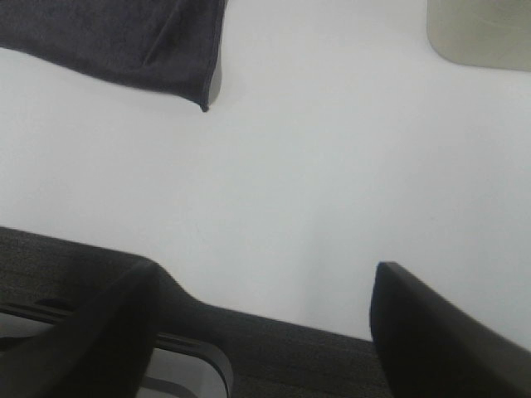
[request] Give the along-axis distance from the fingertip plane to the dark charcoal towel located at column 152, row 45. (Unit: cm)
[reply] About 26.6 centimeters.
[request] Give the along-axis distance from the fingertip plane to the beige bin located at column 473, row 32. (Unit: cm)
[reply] About 20.7 centimeters.
